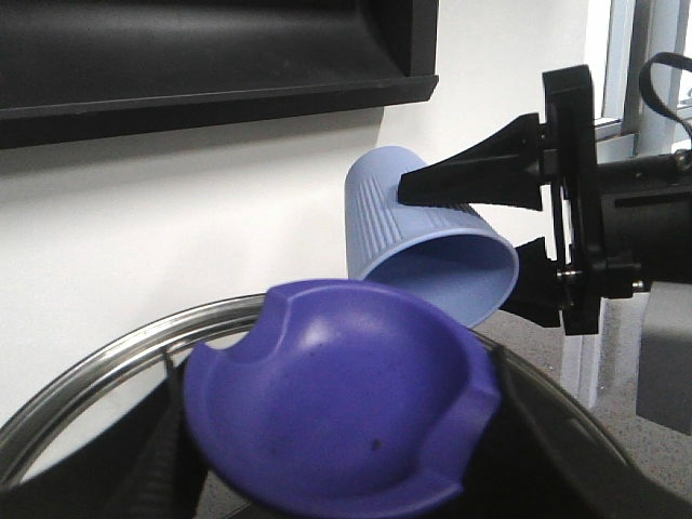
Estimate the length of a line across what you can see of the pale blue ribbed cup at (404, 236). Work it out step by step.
True size ≈ 12.0 cm
Opposite edges: (346, 181), (488, 316)
Apparent size = sqrt((488 - 346)^2 + (316 - 181)^2) = 196 px
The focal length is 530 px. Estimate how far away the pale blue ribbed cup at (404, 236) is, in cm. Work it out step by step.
Distance = focal length * true size / apparent size = 530 * 12.0 / 196 = 32.4 cm
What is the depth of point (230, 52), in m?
0.399
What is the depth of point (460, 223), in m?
0.258
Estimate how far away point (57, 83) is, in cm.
32.8
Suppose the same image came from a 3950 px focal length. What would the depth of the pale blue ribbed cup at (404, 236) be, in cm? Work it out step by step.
Distance = focal length * true size / apparent size = 3950 * 12.0 / 196 = 241.8 cm
